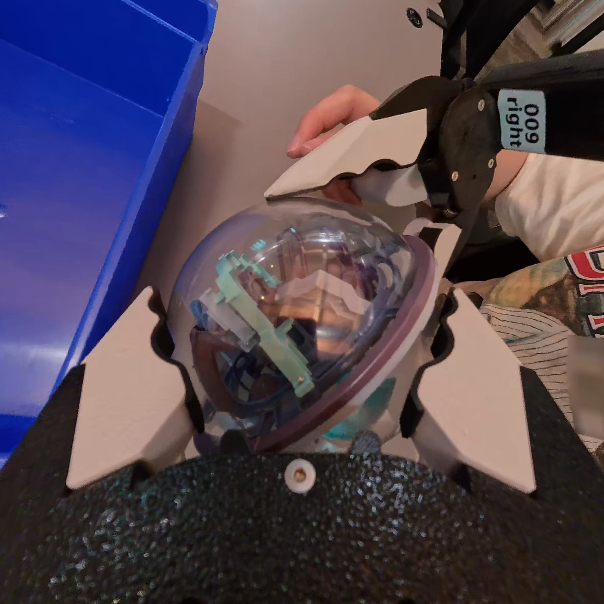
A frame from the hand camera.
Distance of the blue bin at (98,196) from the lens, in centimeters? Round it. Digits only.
21
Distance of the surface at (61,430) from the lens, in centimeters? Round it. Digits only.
6
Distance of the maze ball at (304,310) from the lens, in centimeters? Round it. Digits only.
10
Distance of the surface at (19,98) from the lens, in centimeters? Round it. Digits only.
19
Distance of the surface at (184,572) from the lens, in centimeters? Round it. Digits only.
4
